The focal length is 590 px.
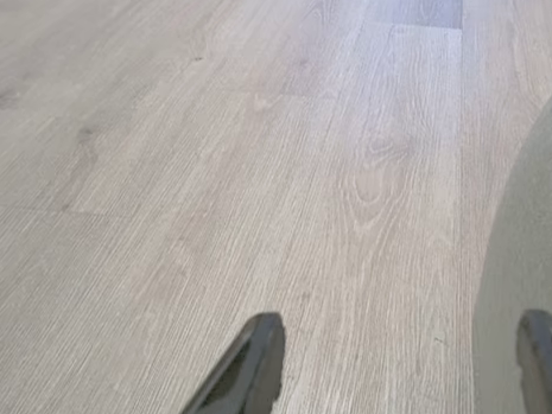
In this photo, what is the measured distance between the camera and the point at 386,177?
2.405ft

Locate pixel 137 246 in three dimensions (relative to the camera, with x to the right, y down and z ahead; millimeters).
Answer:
(-142, 43, 671)

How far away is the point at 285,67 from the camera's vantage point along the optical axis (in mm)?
986

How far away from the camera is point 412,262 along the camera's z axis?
611 millimetres

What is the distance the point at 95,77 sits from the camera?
0.986m

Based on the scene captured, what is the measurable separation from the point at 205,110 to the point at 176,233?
26.1cm

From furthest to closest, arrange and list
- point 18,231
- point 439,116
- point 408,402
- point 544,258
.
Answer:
point 439,116 → point 18,231 → point 408,402 → point 544,258

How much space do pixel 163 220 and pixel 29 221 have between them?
0.145 m

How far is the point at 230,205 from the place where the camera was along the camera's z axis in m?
0.713

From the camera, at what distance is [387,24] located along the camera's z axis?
1096 millimetres

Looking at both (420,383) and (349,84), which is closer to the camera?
(420,383)

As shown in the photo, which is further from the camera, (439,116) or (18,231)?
(439,116)

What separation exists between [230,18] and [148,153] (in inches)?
17.50

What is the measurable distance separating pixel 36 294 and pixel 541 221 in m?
0.514

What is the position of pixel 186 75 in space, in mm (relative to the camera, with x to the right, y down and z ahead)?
(-131, -200, 973)

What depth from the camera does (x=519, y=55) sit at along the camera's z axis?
0.975 metres

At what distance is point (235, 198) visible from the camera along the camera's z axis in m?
0.724

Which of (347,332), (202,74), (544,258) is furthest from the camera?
(202,74)

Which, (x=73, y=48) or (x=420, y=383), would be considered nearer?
(x=420, y=383)

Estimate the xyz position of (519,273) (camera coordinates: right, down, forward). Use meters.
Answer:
(0.117, 0.033, 0.273)

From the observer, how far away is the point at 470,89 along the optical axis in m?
0.896

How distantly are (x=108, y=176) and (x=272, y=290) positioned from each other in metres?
0.287

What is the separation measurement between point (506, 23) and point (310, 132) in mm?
523
